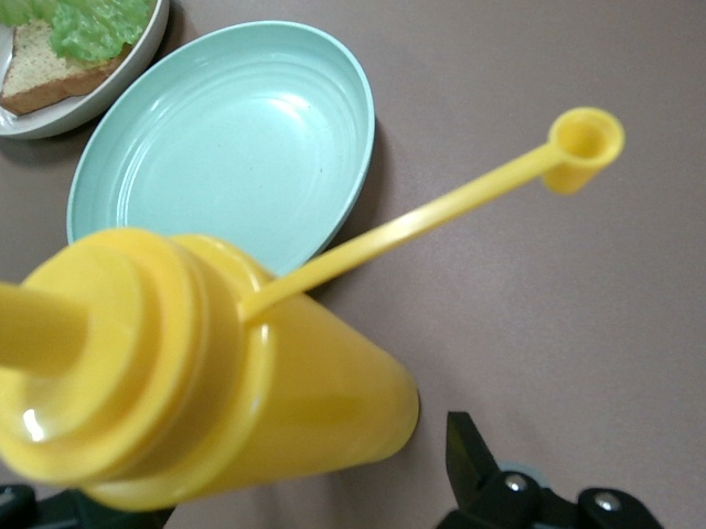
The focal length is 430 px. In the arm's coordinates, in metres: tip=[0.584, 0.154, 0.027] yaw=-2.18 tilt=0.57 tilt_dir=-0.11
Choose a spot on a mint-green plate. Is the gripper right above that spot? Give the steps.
Mint-green plate: at (238, 142)
Where the gripper would land: (327, 421)
Offset right in the picture ≈ -0.072 m
Offset up in the picture ≈ 0.168 m
Picture right, in the arm's axes = (cos(yaw), sin(yaw)) = (cos(-2.18), sin(-2.18)) = (-0.572, -0.820)
Picture up, in the arm's axes = (-sin(yaw), cos(yaw)) = (0.820, -0.572)
Move = offset right * picture right + offset up * picture up = -0.072 * (-0.572, -0.820) + 0.168 * (0.820, -0.572) = (0.179, -0.037) m
Goal = tip + move = (0.584, 0.154) + (0.179, -0.037) = (0.763, 0.117) m
Length of the move = sqrt(0.179^2 + (-0.037)^2) = 0.183 m
Lined up (within 0.02 m)? 0.183 >= 0.02, so no
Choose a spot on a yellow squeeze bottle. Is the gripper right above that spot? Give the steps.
Yellow squeeze bottle: at (172, 375)
Where the gripper would land: (327, 421)
Offset right in the picture ≈ 0.021 m (measured in the arm's xy plane; from this camera angle, the point appears left of the landing spot)
Offset up in the picture ≈ 0.003 m
Picture right, in the arm's axes = (cos(yaw), sin(yaw)) = (cos(-2.18), sin(-2.18)) = (-0.572, -0.820)
Picture up, in the arm's axes = (-sin(yaw), cos(yaw)) = (0.820, -0.572)
Move = offset right * picture right + offset up * picture up = 0.021 * (-0.572, -0.820) + 0.003 * (0.820, -0.572) = (-0.010, -0.019) m
Goal = tip + move = (0.584, 0.154) + (-0.010, -0.019) = (0.574, 0.135) m
Length of the move = sqrt((-0.010)^2 + (-0.019)^2) = 0.021 m
Lined up (within 0.02 m)? 0.021 >= 0.02, so no
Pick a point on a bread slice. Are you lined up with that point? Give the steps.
Bread slice: at (40, 79)
Where the gripper would land: (327, 421)
Offset right in the picture ≈ -0.251 m
Offset up in the picture ≈ 0.262 m
Picture right, in the arm's axes = (cos(yaw), sin(yaw)) = (cos(-2.18), sin(-2.18)) = (-0.572, -0.820)
Picture up, in the arm's axes = (-sin(yaw), cos(yaw)) = (0.820, -0.572)
Move = offset right * picture right + offset up * picture up = -0.251 * (-0.572, -0.820) + 0.262 * (0.820, -0.572) = (0.358, 0.056) m
Goal = tip + move = (0.584, 0.154) + (0.358, 0.056) = (0.942, 0.210) m
Length of the move = sqrt(0.358^2 + 0.056^2) = 0.362 m
Lined up (within 0.02 m)? 0.362 >= 0.02, so no
